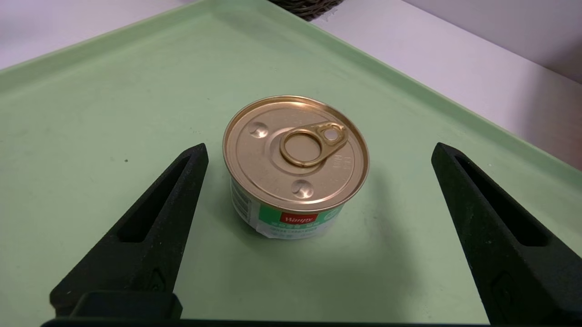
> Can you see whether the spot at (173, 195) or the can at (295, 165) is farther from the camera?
the can at (295, 165)
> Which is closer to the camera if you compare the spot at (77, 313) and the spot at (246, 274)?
the spot at (77, 313)
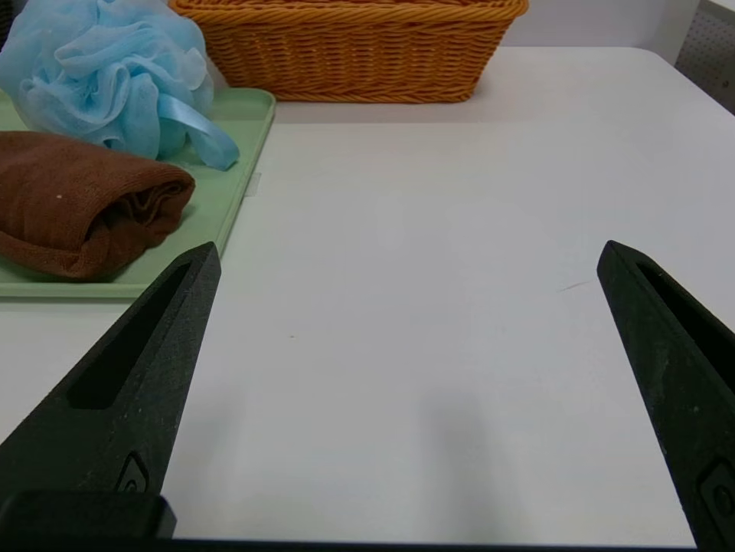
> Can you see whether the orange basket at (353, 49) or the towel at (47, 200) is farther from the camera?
the orange basket
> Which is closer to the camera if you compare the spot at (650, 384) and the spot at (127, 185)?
the spot at (650, 384)
